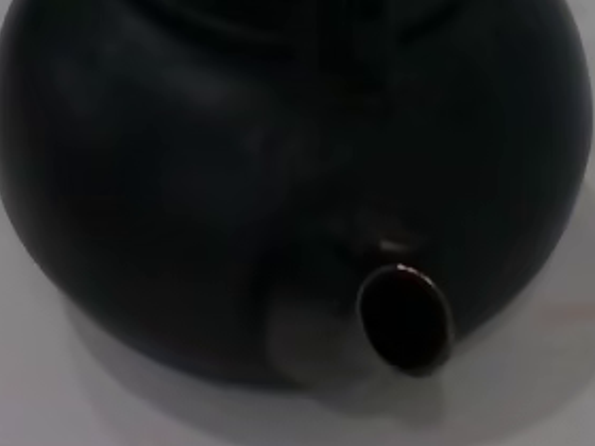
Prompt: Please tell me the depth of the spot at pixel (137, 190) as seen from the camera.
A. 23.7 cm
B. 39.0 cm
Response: A

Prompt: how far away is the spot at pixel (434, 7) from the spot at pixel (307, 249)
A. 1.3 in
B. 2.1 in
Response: B

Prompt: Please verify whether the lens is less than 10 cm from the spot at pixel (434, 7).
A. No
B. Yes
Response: A

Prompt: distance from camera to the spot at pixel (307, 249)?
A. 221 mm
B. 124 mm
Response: A

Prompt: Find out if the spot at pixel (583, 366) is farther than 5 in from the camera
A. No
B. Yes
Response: B

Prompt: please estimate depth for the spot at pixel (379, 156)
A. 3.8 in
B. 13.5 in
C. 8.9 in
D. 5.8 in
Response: C

